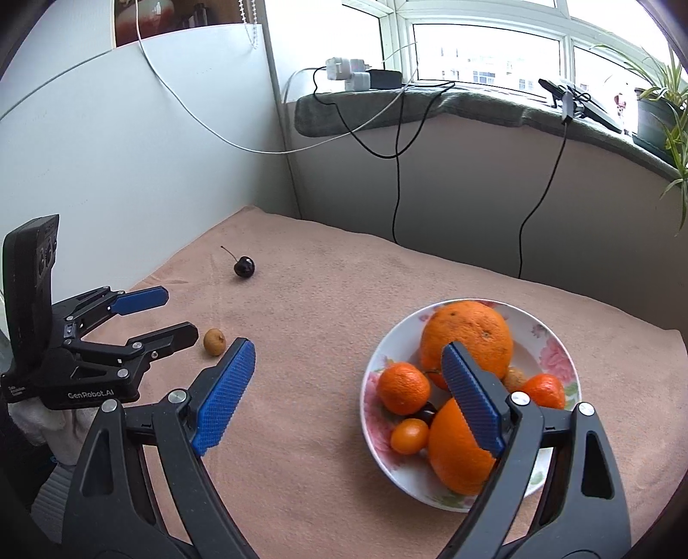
How far off is the tan fruit at [214, 342] from whoever took this picture? Give it in mm. A rough figure will do. Return JSON.
Answer: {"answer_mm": 238}
How far is the spot at [204, 90] from where the picture was taken? Give it in mm. A rough figure will do. Return JSON.
Answer: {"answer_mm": 324}
Can you tell how far the cherry at [244, 266] is from the camera? Give it in mm. A rough figure will do. Return JSON.
Answer: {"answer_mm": 328}
Compute the depth of the bowl at [374, 430] in camera coordinates. Give it in mm. A rough figure will do. Return JSON.
Answer: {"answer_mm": 152}
From the camera, how far is the spot at [298, 114]? Give it in mm. A rough figure will do. Return JSON.
Answer: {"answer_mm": 454}
Calculate the distance from the bowl at [374, 430] to the cherry at [244, 266]. Give it in mm. A rough figure will do. Return JSON.
Answer: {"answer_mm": 257}
Which is farther away in this picture, the spot at [417, 134] or the spot at [427, 314]? Return JSON.
Answer: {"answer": "spot at [417, 134]"}
